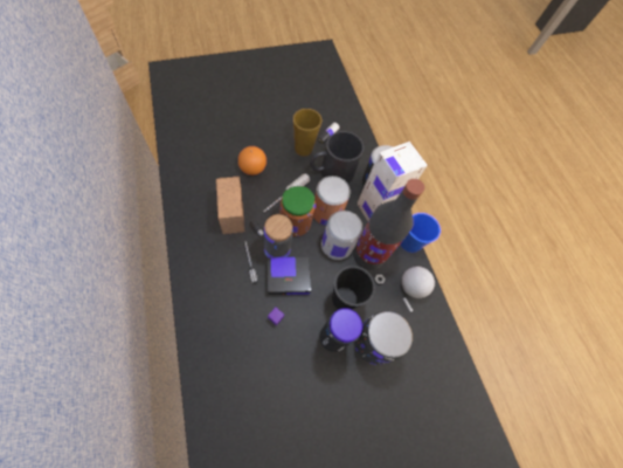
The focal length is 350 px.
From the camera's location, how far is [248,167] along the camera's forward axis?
0.864 meters

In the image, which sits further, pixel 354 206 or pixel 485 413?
pixel 354 206

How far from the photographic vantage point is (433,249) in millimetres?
1637

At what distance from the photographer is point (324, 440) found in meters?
0.680

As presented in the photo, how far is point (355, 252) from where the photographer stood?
2.685ft

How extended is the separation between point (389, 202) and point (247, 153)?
392mm

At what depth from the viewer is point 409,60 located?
216.1 centimetres

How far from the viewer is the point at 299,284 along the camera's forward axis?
77.2cm

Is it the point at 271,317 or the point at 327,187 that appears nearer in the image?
the point at 271,317

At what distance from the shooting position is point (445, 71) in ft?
7.040

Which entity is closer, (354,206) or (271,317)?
(271,317)

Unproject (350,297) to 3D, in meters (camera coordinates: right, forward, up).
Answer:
(0.084, 0.797, -0.141)

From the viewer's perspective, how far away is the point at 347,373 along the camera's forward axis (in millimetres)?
734

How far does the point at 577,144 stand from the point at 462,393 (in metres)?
1.864

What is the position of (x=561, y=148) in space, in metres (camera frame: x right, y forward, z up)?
(1.327, 1.973, 0.459)

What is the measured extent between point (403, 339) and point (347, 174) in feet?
1.349

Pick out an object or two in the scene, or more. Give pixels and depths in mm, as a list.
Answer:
- can (341,234): 742 mm
- jar (340,330): 623 mm
- cup (352,288): 796 mm
- box (289,276): 778 mm

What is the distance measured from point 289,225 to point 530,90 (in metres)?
2.105
